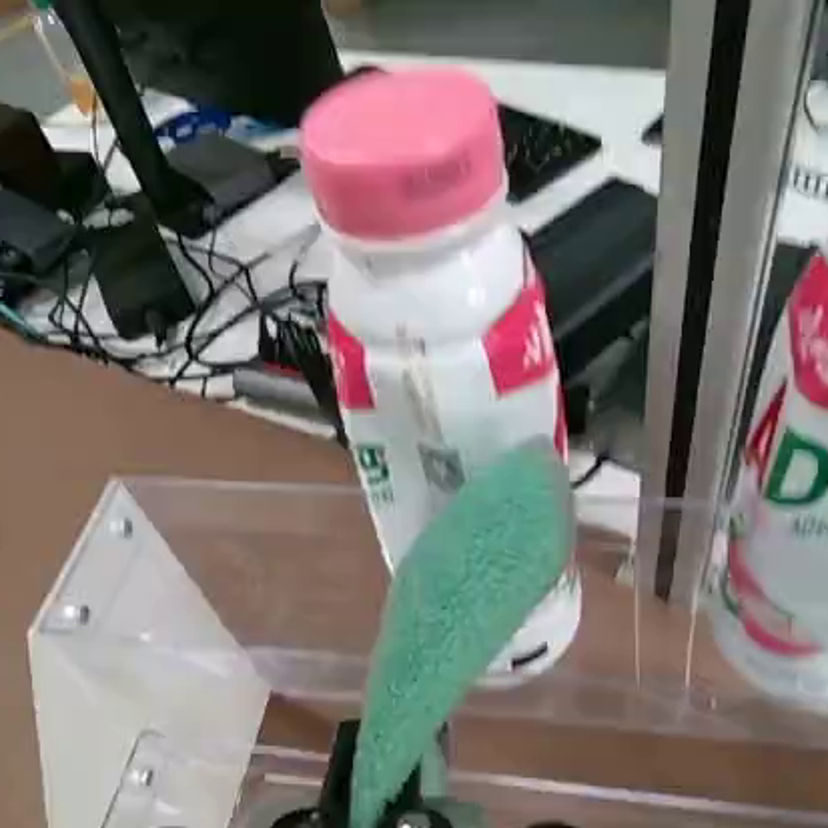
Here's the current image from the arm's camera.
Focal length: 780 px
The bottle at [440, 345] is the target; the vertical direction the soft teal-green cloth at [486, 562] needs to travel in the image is up.
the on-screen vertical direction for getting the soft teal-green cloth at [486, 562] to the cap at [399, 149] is up
